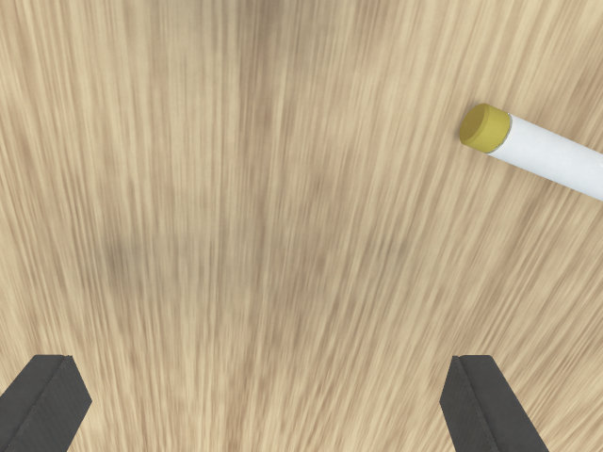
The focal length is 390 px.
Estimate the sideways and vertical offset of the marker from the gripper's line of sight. 83 mm right, 44 mm up
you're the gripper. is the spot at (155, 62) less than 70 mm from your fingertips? no
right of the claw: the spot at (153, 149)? no
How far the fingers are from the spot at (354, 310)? 80 mm
